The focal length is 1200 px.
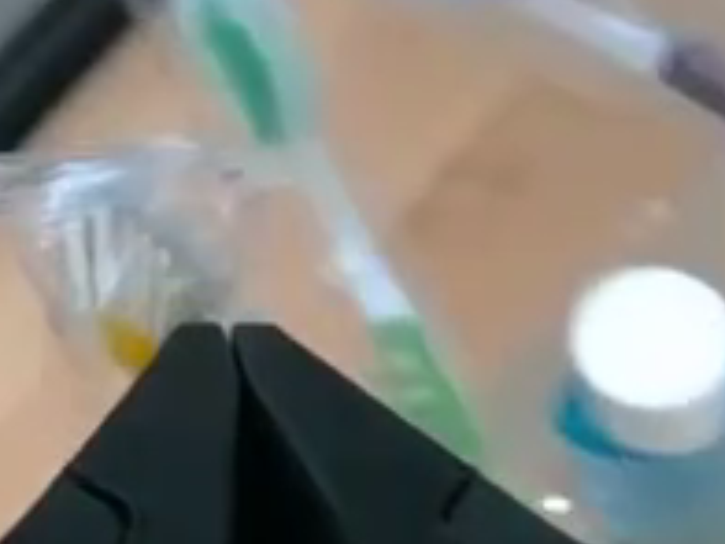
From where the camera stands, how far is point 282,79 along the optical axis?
170 millimetres

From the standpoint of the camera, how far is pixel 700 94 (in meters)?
0.20

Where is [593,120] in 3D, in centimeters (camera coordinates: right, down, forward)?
(5.5, -3.8, 31.2)

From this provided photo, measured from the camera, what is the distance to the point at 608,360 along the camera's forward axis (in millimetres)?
184

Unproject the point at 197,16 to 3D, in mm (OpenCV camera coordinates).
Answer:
(-23, -36, 167)

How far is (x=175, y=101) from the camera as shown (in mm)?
348

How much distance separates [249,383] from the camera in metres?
0.09

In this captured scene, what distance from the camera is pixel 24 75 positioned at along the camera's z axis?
34.6 cm

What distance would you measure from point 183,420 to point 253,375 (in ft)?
0.04

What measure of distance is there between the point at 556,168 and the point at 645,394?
0.14 meters

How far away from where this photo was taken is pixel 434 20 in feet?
1.11

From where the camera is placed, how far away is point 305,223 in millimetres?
318

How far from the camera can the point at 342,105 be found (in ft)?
1.09

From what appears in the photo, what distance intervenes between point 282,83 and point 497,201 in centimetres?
14.5

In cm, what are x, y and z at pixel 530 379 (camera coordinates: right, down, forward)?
(3.6, 2.3, 28.7)
